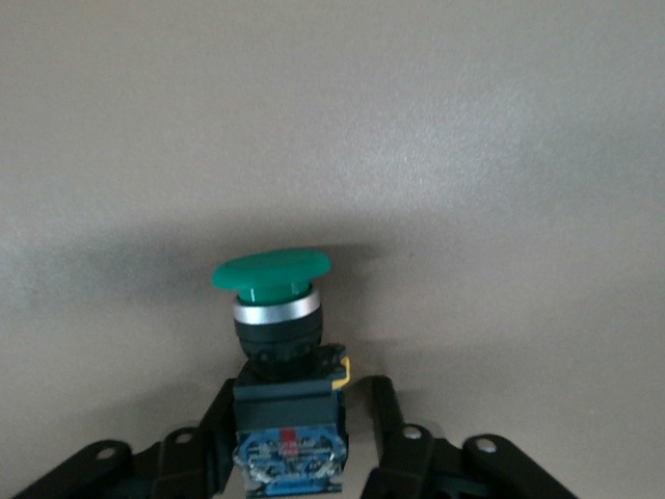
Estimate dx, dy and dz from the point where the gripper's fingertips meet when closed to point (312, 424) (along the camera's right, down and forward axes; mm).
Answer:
(4, -7, -43)

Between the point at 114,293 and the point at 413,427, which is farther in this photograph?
the point at 114,293

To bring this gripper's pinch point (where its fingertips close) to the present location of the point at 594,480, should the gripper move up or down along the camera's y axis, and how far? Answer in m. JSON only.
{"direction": "down", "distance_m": 0.031}

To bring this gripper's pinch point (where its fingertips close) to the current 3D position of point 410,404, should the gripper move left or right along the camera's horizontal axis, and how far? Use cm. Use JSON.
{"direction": "right", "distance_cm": 4.0}

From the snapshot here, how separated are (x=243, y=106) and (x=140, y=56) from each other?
0.135ft

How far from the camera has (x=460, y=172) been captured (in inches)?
5.77

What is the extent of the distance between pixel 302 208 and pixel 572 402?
128 mm

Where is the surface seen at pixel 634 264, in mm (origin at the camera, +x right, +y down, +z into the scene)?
(112, 5, 149)

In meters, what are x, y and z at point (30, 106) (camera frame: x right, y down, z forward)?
(-0.112, -0.053, 0.146)

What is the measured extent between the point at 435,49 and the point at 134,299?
0.145 meters

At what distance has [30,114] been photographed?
0.480 ft

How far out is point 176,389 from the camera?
0.512ft

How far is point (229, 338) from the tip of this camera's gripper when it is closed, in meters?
0.041

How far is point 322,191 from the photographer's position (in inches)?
5.82

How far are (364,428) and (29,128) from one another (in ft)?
0.556

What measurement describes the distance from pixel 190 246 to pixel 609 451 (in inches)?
7.13

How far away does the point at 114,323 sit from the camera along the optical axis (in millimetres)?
154

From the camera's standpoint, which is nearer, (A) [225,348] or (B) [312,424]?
(B) [312,424]

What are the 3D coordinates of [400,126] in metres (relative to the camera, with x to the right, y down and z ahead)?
(0.024, -0.045, 0.145)

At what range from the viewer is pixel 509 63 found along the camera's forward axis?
0.468 ft

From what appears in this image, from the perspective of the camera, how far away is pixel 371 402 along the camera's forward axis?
156 mm

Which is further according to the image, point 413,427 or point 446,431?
point 446,431

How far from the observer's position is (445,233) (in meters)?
0.149

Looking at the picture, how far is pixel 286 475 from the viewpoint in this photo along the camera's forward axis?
12.4 centimetres

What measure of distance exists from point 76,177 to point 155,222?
1.33 inches
